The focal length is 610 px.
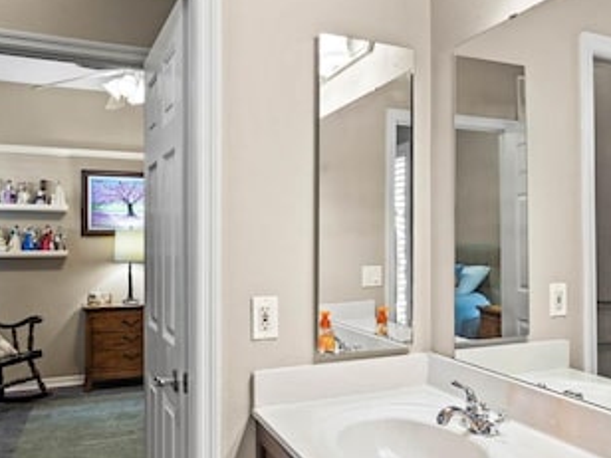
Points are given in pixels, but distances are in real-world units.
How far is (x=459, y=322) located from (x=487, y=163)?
47 cm

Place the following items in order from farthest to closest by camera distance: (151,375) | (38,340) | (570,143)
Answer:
(38,340), (151,375), (570,143)

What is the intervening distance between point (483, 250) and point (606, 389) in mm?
545

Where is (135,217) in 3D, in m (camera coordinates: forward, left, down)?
(5.84, 1.53, -0.10)

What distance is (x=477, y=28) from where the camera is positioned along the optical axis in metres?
1.69

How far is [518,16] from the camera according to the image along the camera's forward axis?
153 centimetres

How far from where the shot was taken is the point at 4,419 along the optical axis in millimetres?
4703

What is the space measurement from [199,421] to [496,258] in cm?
91

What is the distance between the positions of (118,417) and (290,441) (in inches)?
143

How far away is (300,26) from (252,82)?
22 centimetres

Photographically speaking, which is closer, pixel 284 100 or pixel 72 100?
pixel 284 100

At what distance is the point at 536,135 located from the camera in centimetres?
149

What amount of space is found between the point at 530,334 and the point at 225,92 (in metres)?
1.03

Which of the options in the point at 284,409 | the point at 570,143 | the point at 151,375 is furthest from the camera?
the point at 151,375

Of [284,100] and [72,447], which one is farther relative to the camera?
[72,447]

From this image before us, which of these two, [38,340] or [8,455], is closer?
[8,455]

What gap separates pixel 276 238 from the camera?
1.72m

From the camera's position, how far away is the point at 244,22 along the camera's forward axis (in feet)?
5.57

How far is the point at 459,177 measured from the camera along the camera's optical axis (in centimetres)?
177

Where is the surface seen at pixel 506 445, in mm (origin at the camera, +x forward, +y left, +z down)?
(1268, -441, 472)

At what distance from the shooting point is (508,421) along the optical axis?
1.43 meters

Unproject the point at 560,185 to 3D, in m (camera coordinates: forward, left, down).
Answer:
(1.41, -0.62, -0.11)

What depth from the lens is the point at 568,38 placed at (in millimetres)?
1375
